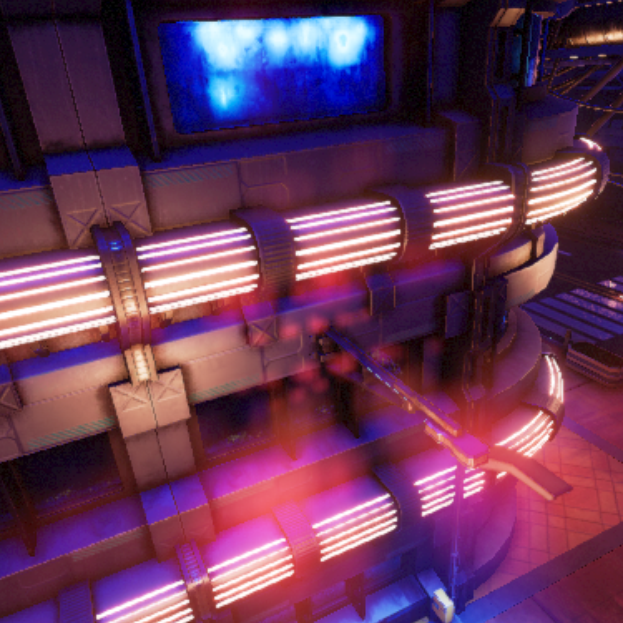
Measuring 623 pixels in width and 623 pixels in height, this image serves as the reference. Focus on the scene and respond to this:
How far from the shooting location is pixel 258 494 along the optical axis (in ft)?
26.4

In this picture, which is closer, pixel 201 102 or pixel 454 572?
pixel 201 102

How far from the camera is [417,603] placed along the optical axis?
1103cm

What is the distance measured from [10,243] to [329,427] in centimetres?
550

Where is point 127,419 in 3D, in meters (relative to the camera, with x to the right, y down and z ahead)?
(-2.29, 1.36, 6.54)

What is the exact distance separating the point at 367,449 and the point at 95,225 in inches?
217

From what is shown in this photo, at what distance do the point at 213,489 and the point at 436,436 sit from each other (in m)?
4.03

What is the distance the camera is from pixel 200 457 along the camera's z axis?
7994 millimetres

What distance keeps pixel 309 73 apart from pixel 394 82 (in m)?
1.19

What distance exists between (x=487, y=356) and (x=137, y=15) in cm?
801

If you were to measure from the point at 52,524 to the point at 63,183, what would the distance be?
4.80 metres

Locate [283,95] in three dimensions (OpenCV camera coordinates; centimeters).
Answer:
(-36, -270, 692)

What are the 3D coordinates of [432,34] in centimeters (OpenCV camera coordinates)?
(152, -345, 691)

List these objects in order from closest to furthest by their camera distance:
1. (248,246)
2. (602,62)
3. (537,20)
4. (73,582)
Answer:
(248,246) → (73,582) → (537,20) → (602,62)

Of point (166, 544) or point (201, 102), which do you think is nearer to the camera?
point (201, 102)

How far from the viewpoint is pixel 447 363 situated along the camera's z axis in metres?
9.27

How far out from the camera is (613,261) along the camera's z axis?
3116cm

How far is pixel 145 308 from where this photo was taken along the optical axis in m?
5.38

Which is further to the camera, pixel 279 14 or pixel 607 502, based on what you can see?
pixel 607 502

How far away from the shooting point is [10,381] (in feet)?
19.1

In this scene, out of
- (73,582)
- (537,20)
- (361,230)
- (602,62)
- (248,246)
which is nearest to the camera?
(248,246)

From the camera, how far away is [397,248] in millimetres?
6623

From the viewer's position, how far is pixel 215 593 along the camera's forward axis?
7.22m
